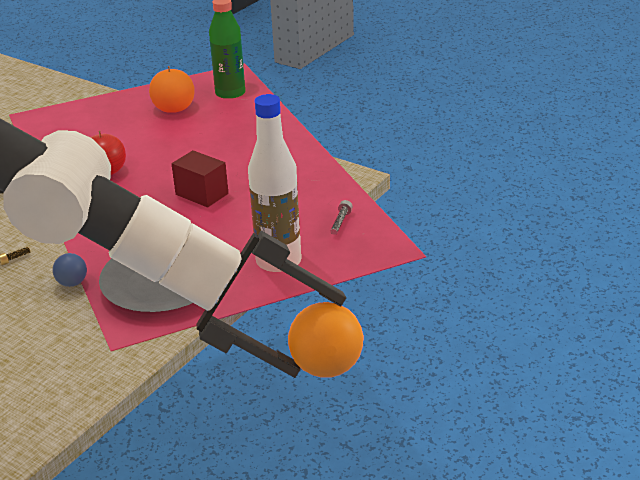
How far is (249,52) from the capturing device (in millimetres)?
3569

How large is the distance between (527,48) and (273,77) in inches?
34.42

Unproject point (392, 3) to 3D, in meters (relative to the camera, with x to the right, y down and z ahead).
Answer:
(0.273, -0.891, 3.891)

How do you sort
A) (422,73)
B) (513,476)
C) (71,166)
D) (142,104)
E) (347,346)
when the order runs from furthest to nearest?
(422,73) → (513,476) → (142,104) → (347,346) → (71,166)

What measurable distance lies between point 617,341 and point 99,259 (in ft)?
4.261

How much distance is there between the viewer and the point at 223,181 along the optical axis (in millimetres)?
1474

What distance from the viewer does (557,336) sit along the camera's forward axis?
2.266 metres

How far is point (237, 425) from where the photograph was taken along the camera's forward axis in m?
2.074

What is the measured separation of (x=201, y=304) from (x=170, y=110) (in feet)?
2.526

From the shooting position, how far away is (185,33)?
12.224ft

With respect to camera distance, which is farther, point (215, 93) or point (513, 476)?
point (513, 476)

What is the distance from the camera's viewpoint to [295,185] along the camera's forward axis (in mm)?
1280

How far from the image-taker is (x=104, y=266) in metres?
1.326

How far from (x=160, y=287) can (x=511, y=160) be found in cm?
178.0

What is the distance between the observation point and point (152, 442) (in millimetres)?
2044

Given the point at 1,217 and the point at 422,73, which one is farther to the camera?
the point at 422,73

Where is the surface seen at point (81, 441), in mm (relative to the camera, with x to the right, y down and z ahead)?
(-256, 216, 1109)
